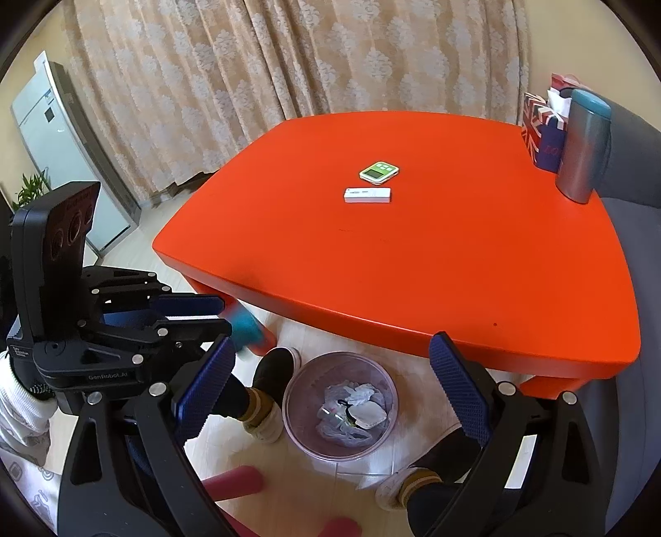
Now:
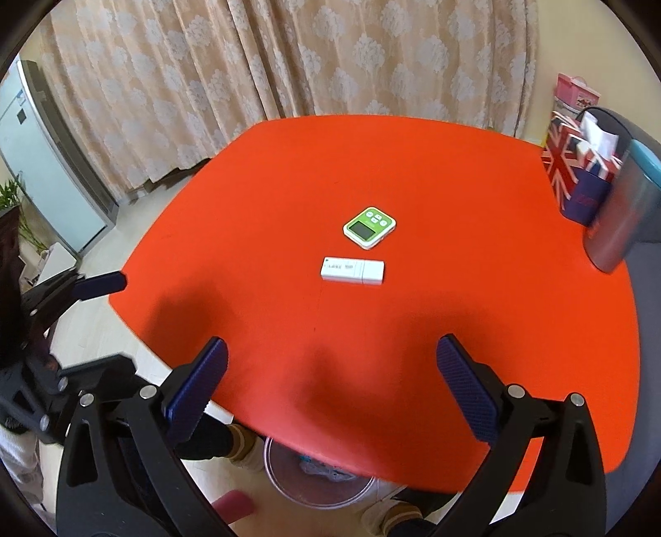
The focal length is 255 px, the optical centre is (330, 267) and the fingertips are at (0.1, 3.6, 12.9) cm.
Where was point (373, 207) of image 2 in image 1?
[382, 161]
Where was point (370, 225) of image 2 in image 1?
[380, 171]
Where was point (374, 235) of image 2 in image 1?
[383, 175]
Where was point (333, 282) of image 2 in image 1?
[353, 203]
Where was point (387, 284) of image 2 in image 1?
[393, 203]
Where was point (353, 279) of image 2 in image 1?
[368, 198]
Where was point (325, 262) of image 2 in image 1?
[347, 191]
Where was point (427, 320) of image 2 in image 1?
[428, 228]
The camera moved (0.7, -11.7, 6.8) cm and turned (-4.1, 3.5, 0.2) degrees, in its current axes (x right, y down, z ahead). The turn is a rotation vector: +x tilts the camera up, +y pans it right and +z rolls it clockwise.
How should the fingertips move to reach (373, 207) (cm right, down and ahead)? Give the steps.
Match in image 1: (382, 161)
Lens distortion: too large to triangulate
Estimated depth ≈ 28.6 cm
Right of the camera ≈ 4.9 cm
Down from the camera ≈ -6.9 cm
From the fingertips = (right, down, depth) - fingertips = (4.9, -6.9, 28.6) - (0.1, 3.6, 12.9) = (4.8, -10.5, 15.7) cm
Between the fingers? no
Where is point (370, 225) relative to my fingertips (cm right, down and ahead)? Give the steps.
Match in image 1: (380, 171)
Lens distortion: too large to triangulate
Estimated depth ≈ 26.1 cm
Right of the camera = (x - centre x) * depth / focal length = (370 - 330) * 26.1 / 255 = 4.1 cm
Down from the camera = (y - centre y) * depth / focal length = (225 - 267) * 26.1 / 255 = -4.3 cm
From the fingertips = (right, down, depth) - fingertips = (4.1, -4.3, 26.1) - (0.1, 3.6, 12.9) = (4.0, -7.9, 13.2) cm
Between the fingers? no
